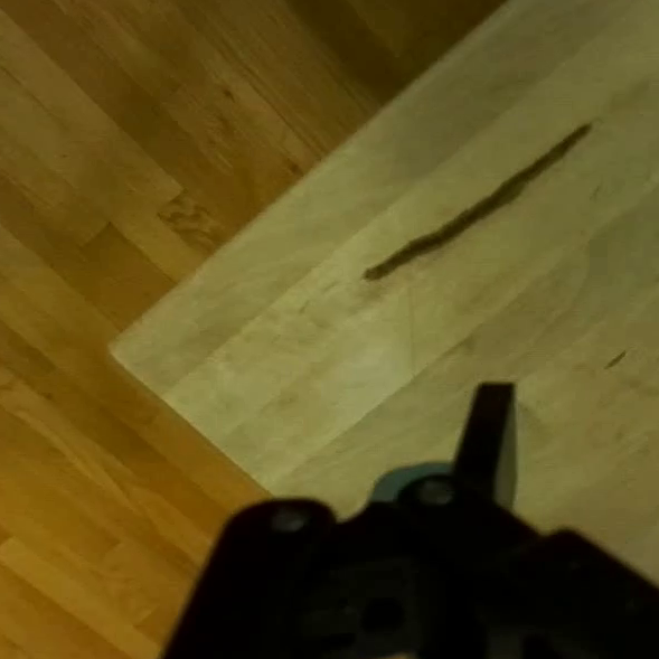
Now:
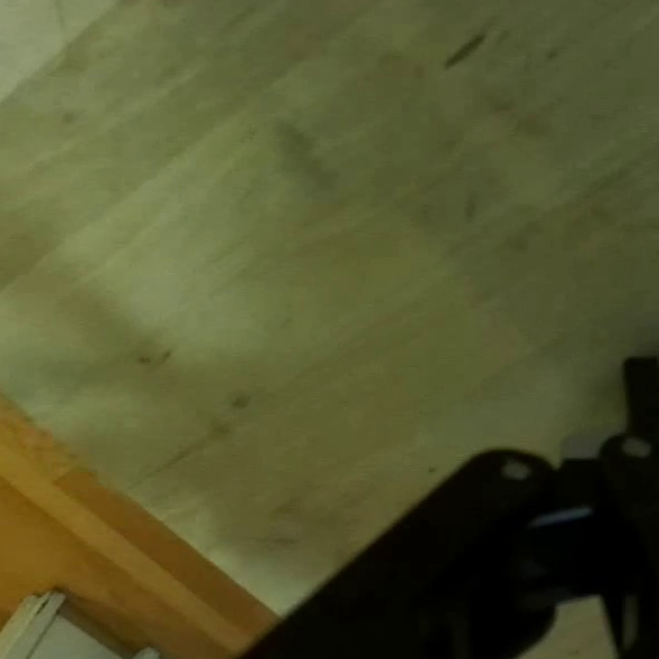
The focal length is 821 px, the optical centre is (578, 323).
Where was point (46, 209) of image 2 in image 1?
[391, 457]
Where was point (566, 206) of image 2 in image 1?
out of view
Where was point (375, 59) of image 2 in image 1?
[569, 368]
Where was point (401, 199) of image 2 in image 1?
[581, 435]
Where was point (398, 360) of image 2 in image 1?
[577, 522]
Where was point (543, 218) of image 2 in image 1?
[658, 437]
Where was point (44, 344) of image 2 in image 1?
hidden
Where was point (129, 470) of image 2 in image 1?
hidden
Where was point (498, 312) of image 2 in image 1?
[634, 490]
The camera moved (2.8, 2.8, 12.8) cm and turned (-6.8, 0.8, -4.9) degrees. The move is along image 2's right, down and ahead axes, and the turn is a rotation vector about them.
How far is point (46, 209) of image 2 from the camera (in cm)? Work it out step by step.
Same point in image 1: (391, 457)
Lens distortion: small
Corrected for the turn = (391, 457) rotated by (6.8, -0.8, 4.9) degrees = (374, 342)
Shift in x = 374 - 46 = 328 px
Pixels from centre = 374 - 578 = -204 px
Depth = (focal length × move right - pixels from centre × move ahead) / shift = (821 × 2.8 - (-204) × 12.8) / 328 = (2298.8 - (-2611.2)) / 328 = 4910 / 328 = 15.0 cm
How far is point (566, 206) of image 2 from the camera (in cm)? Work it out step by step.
Same point in image 1: out of view, so can't triangulate
Depth ≈ 15.3 cm
